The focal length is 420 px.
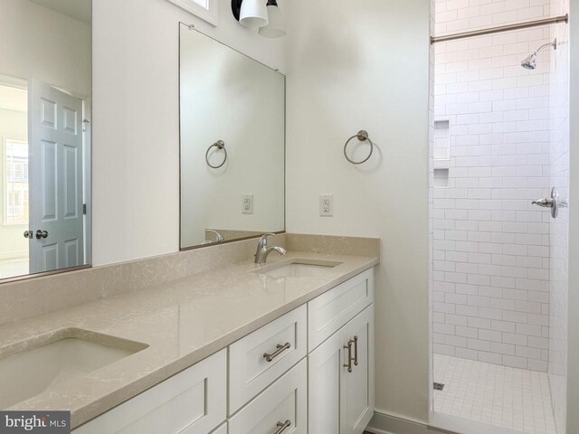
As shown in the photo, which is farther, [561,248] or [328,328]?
[561,248]

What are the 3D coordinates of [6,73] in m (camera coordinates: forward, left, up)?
(1.07, 0.72, 0.37)

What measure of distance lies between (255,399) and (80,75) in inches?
42.8

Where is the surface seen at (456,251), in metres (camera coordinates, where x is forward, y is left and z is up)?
(3.16, -1.27, -0.26)

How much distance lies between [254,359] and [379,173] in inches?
52.9

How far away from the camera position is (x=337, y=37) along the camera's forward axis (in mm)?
2273

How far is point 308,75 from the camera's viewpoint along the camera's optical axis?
7.76 ft

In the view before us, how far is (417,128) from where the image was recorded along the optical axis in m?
2.08

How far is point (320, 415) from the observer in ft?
4.98

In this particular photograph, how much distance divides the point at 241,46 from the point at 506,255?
231cm

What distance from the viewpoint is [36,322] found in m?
1.09

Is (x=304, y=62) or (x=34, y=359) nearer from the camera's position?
(x=34, y=359)

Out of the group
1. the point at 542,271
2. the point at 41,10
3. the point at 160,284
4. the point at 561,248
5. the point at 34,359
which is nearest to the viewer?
the point at 34,359

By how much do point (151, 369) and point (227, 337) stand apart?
0.76ft

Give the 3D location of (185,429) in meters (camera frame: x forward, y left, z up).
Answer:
(0.88, 0.22, -0.45)

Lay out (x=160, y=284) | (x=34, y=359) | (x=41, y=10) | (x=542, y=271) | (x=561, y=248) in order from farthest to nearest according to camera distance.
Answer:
1. (x=542, y=271)
2. (x=561, y=248)
3. (x=160, y=284)
4. (x=41, y=10)
5. (x=34, y=359)

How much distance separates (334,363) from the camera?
164cm

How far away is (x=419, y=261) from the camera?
2.09 metres

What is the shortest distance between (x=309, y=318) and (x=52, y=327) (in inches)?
30.6

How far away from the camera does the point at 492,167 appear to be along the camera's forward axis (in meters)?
3.02

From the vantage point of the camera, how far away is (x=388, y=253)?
2164mm

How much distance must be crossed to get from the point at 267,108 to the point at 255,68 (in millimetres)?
224

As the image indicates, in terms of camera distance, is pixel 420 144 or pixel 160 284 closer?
pixel 160 284
